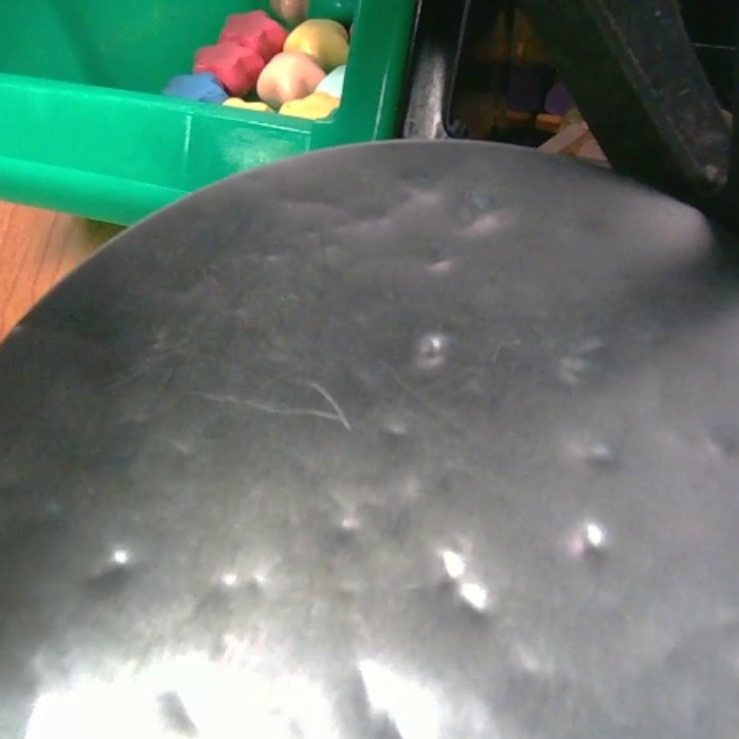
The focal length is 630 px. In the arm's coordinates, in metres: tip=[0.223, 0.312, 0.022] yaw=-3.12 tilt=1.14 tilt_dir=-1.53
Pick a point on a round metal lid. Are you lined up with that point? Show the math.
Round metal lid: pixel (405, 455)
Where the gripper would land if it went straight down: (415, 604)
Offset right in the picture: about 0.002 m
Offset up in the picture: about -0.006 m (measured in the arm's xy plane; from this camera angle, the point appears above the landing spot)
Picture right, in the arm's axes = (cos(yaw), sin(yaw)) = (cos(-3.12), sin(-3.12)) = (-1.000, -0.022)
Picture up, in the arm's axes = (-sin(yaw), cos(yaw)) = (0.022, -1.000)
Move = offset right * picture right + offset up * picture up = 0.002 * (-1.000, -0.022) + (-0.006) * (0.022, -1.000) = (-0.002, 0.006) m
Target = tip + move = (0.223, 0.312) + (-0.002, 0.006) = (0.221, 0.318) m
Distance to move = sqrt((-0.002)^2 + 0.006^2) = 0.006 m
Lined up (within 0.02 m)? 0.006 < 0.02, so yes
